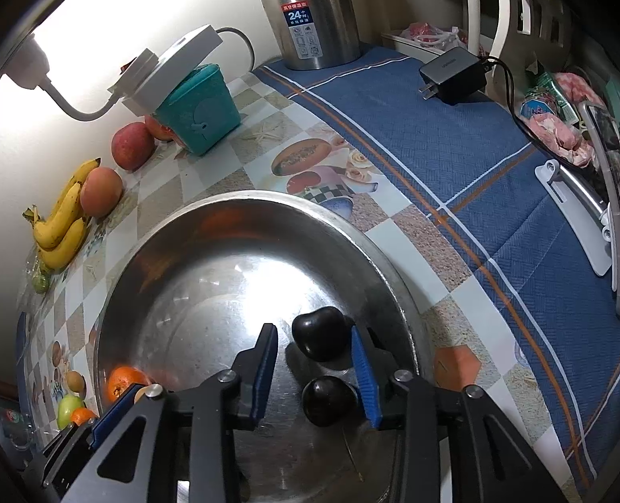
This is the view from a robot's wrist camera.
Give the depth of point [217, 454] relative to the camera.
42 mm from the camera.
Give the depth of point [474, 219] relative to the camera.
140 mm from the camera.
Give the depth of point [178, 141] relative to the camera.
237 mm from the camera.
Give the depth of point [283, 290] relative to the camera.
150 mm from the camera.
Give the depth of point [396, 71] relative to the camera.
247 mm from the camera.
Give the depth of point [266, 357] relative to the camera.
93 mm from the camera.
